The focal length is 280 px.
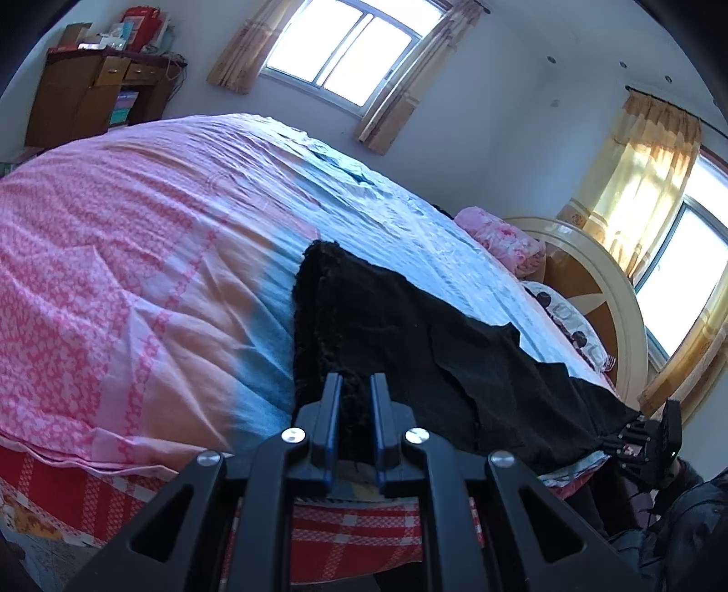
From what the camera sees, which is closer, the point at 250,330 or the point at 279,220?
the point at 250,330

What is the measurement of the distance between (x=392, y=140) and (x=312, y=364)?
2.36 metres

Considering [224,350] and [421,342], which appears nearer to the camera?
[224,350]

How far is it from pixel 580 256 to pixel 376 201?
1471mm

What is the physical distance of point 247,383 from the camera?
131 millimetres

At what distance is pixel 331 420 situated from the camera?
3.38 inches

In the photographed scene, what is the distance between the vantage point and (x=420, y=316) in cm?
19.9

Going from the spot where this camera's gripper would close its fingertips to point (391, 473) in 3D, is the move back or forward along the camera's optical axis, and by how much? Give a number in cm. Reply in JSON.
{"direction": "back", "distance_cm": 6.4}

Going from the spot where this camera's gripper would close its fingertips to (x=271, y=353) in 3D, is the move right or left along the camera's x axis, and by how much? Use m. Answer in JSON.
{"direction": "left", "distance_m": 0.048}

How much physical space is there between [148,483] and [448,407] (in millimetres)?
172

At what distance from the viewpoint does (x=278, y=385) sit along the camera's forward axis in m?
0.14

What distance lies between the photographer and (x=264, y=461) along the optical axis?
0.06 meters

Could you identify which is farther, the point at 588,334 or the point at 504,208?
the point at 504,208

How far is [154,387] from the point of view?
94 mm

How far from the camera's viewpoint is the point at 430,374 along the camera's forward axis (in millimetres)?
177

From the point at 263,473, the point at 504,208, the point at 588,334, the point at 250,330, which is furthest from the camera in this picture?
the point at 504,208

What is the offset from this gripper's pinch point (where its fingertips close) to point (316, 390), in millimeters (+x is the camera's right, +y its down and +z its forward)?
(-19, 6, 7)

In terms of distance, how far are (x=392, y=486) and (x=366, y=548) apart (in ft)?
0.30

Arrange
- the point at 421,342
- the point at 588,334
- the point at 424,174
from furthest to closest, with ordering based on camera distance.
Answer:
1. the point at 424,174
2. the point at 588,334
3. the point at 421,342

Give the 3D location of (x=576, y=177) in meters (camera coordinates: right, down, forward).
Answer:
(1.587, -0.957, 1.344)

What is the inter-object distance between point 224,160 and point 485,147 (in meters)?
2.72

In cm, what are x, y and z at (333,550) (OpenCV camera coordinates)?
(-1.1, 12.1, 10.2)

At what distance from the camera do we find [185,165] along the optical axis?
209 mm

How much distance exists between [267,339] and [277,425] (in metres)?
0.05

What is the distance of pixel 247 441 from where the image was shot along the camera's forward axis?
0.355 ft

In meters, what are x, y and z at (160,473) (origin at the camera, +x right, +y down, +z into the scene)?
(-0.075, 0.063, 0.074)

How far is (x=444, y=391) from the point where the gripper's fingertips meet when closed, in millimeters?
77
